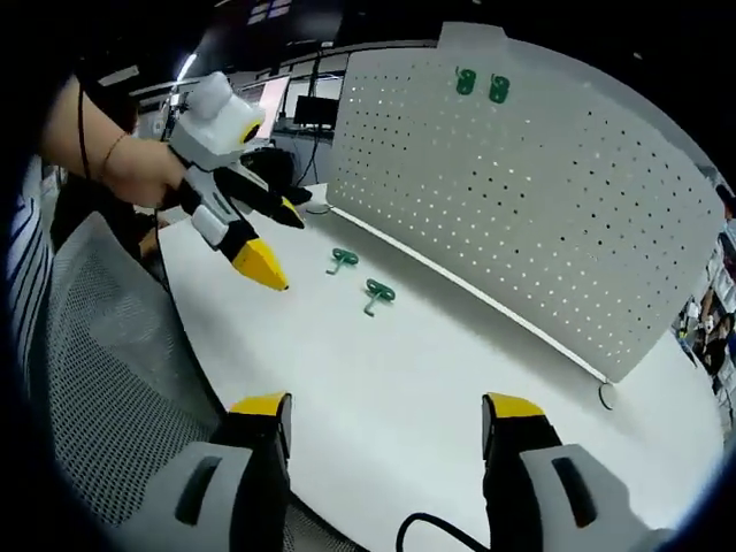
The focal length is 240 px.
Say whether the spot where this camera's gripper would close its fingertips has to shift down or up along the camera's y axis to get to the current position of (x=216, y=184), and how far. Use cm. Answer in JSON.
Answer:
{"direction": "up", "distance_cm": 13.7}

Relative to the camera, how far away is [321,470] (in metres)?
0.150

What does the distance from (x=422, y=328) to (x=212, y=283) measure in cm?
30.0

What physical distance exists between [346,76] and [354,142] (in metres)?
0.159

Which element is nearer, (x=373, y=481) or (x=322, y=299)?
(x=373, y=481)

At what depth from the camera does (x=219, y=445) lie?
0.053 metres

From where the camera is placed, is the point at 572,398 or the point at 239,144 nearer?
the point at 239,144

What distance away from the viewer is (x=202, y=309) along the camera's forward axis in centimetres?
24.8

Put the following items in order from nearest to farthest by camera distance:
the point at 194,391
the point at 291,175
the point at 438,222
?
the point at 194,391, the point at 438,222, the point at 291,175

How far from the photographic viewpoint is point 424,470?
0.163 metres

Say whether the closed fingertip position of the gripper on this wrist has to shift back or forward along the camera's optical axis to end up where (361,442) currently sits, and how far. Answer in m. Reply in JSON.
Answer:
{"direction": "forward", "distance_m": 0.050}

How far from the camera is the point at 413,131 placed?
0.341 metres

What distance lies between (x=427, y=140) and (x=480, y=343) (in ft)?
1.026

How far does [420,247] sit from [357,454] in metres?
0.343

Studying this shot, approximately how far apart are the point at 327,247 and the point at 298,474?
0.346m

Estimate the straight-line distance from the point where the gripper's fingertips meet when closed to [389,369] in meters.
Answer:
0.124

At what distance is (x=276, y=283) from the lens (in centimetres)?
17.1

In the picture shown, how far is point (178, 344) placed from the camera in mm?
206

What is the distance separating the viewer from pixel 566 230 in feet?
0.825

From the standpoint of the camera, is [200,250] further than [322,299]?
Yes

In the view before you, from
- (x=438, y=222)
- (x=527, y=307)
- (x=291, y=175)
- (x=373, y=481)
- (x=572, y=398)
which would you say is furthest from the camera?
(x=291, y=175)

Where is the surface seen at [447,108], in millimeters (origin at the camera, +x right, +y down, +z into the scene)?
(99, -261, 288)

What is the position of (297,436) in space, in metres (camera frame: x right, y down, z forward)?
(-0.073, 0.133, 0.170)

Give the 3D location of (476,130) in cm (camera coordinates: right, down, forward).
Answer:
(13.5, -21.6, 27.8)

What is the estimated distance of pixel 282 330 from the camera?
0.844ft

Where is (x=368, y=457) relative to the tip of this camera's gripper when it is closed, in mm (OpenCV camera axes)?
(-23, 93, 40)

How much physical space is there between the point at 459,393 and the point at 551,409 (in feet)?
0.452
